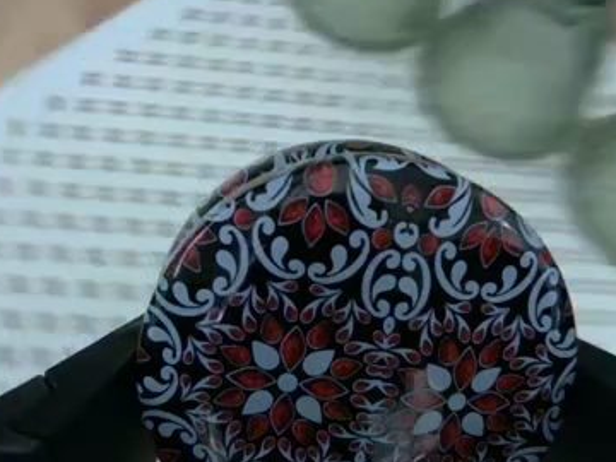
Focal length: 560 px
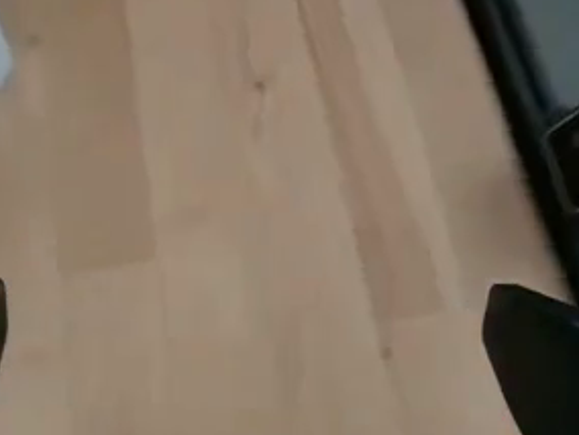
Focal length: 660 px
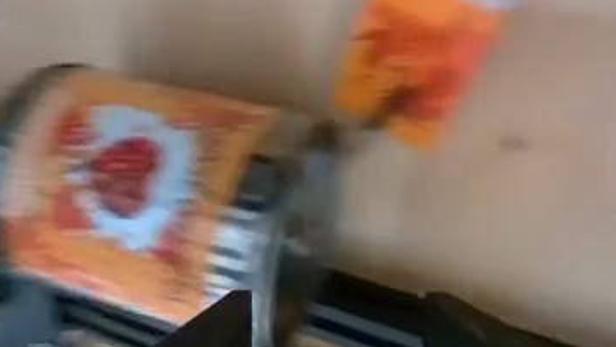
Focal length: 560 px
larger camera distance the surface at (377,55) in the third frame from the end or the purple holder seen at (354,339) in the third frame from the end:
the surface at (377,55) in the third frame from the end
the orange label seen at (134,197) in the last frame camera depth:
14 centimeters
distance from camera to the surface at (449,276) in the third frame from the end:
8 centimeters
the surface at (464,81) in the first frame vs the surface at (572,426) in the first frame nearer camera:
the surface at (572,426) in the first frame
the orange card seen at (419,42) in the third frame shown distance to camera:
17 centimeters
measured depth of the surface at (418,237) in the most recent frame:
20 centimeters
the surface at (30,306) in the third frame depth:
26 centimeters
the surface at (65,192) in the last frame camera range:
15 centimeters
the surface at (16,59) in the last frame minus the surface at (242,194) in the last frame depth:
9 centimeters
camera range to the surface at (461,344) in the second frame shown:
32 centimeters
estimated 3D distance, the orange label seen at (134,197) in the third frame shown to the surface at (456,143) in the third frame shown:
10 centimeters
